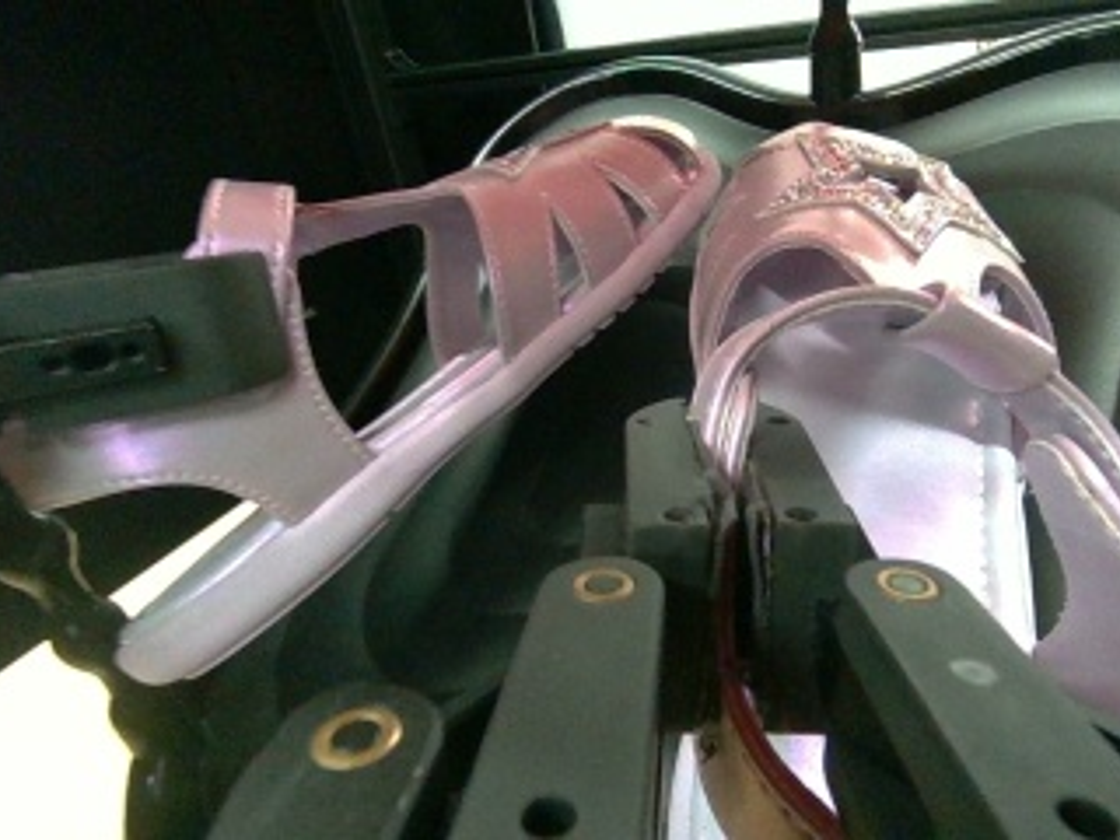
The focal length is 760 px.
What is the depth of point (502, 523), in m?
0.22
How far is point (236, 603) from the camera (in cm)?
15.5
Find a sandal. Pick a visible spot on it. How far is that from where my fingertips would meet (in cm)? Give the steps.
Where the fingertips would meet: pixel (701, 462), depth ≈ 11.2 cm
Sandal: pixel (554, 225), depth ≈ 16.7 cm
Ahead = object depth − fingertip depth = 16.7 − 11.2 = 5.5 cm
Right of the fingertips ≈ -2.8 cm
Down from the fingertips ≈ -4.9 cm
Total distance = √(ahead² + right² + down²) = √(5.5² + (-2.8)² + (-4.9)²) = 7.9 cm
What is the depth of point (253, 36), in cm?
113.1
